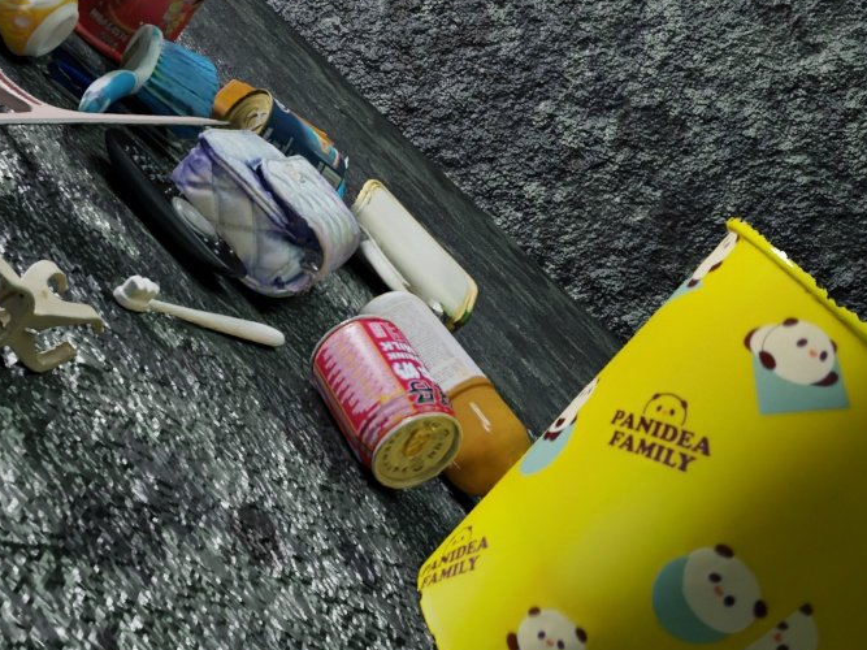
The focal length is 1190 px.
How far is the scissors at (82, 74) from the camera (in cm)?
93.4
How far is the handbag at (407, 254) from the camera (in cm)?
118.0
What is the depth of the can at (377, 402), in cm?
74.1
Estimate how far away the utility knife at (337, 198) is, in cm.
121.0
